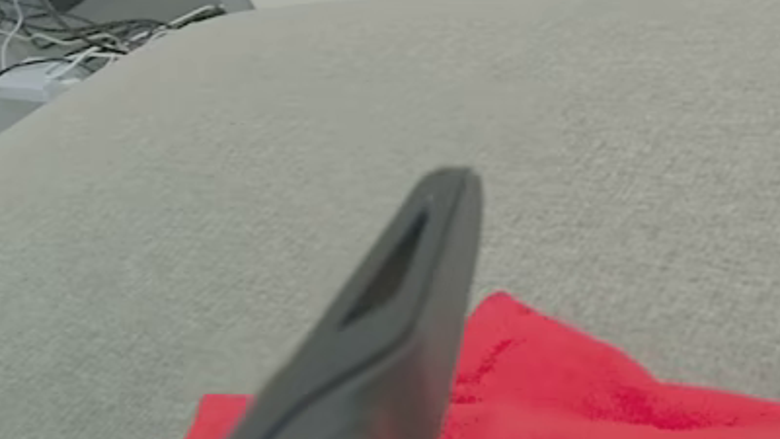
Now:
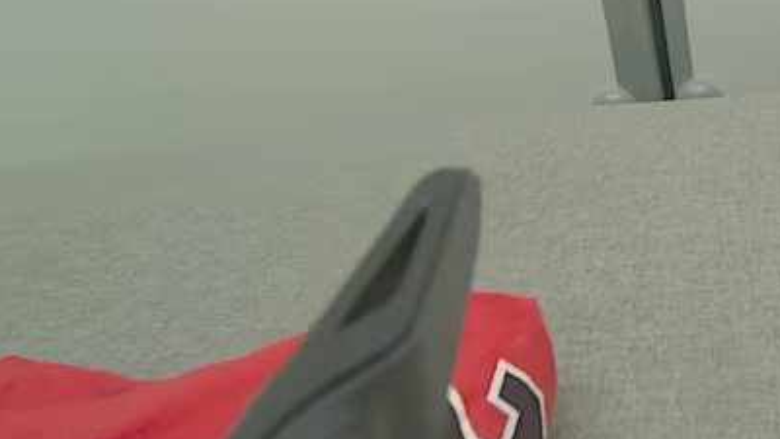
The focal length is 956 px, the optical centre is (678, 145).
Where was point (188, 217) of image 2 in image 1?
[675, 100]
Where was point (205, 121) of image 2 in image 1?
out of view
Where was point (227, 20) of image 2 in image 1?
out of view
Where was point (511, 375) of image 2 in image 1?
out of view
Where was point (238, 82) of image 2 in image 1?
out of view
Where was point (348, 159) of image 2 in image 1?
out of view
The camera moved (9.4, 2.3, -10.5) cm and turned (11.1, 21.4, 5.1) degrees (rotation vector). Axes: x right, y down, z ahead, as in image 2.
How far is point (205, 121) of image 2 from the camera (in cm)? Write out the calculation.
Match in image 1: out of view, so can't triangulate
Depth ≈ 86.0 cm
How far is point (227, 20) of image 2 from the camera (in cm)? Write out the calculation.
Match in image 1: out of view, so can't triangulate
Depth ≈ 81.4 cm
